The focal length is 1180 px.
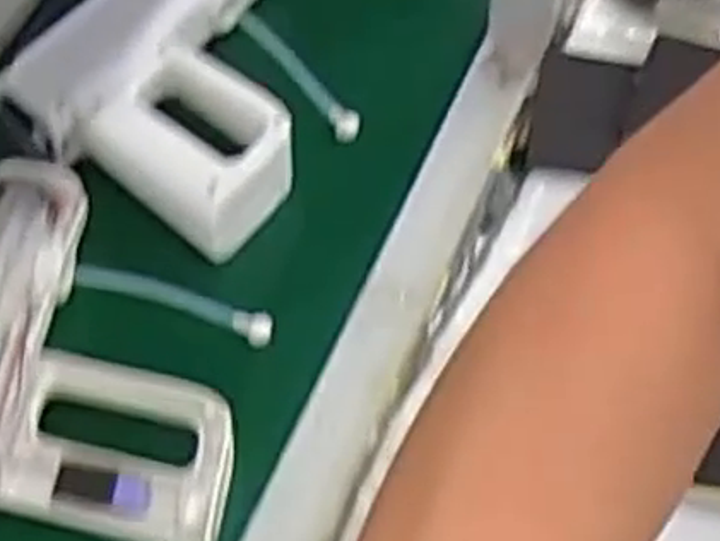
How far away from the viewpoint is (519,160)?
0.76m

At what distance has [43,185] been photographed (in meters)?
0.70

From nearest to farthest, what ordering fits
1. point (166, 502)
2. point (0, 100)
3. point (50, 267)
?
point (166, 502) → point (50, 267) → point (0, 100)

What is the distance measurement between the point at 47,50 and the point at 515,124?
0.985 ft

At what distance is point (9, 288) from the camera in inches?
25.94

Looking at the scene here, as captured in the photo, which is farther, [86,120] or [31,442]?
[86,120]

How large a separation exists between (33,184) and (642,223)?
47.4 centimetres

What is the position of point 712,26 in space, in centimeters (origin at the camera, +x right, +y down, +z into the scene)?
(22.5, -15.6, 78.2)

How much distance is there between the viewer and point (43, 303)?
26.20 inches

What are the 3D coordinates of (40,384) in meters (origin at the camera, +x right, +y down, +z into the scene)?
(-0.175, 0.062, 0.636)

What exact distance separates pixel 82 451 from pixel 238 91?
0.818 ft

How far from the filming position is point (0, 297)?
0.65 metres

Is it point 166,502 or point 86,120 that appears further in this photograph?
point 86,120

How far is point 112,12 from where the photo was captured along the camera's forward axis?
76.0cm

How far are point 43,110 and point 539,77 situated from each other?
31.9cm

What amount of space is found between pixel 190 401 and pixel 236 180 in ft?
0.43

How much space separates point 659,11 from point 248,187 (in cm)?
30.1

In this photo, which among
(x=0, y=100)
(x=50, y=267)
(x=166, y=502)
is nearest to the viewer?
(x=166, y=502)

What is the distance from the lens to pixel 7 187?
27.46 inches

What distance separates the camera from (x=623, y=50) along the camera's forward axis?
0.78 meters

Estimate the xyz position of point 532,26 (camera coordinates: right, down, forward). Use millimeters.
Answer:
(112, -159, 789)

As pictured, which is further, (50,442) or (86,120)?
(86,120)

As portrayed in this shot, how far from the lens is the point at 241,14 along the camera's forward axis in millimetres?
806
